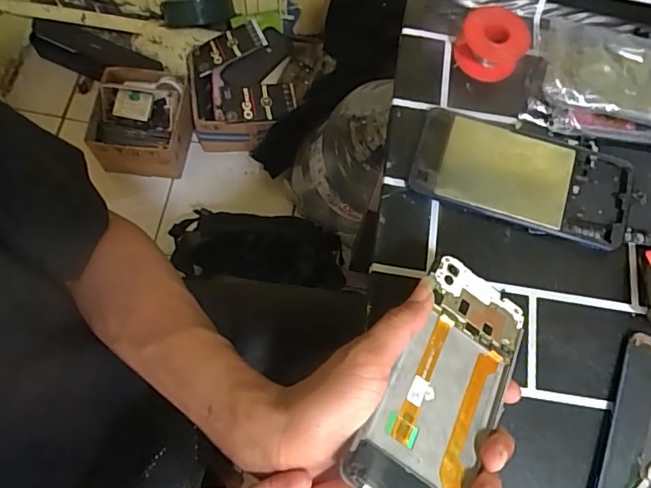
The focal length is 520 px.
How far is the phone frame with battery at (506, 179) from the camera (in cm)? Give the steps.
Endpoints: (416, 148), (629, 210)
True size ≈ 16.9 cm
Size in pixels = √((629 − 416)² + (210 − 148)²) = 222 px
Depth = focal length × true size ÷ size in pixels = 520 × 16.9 ÷ 222 = 39.6 cm
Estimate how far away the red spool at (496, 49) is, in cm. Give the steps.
Endpoints: (453, 44), (530, 44)
True size ≈ 6.4 cm
Size in pixels = 530 − 453 = 77 px
Depth = focal length × true size ÷ size in pixels = 520 × 6.4 ÷ 77 = 43.2 cm
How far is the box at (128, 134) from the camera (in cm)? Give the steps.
Endpoints: (139, 69), (139, 175)
True size ≈ 23.6 cm
Size in pixels = 175 − 69 = 106 px
Depth = focal length × true size ÷ size in pixels = 520 × 23.6 ÷ 106 = 115.8 cm
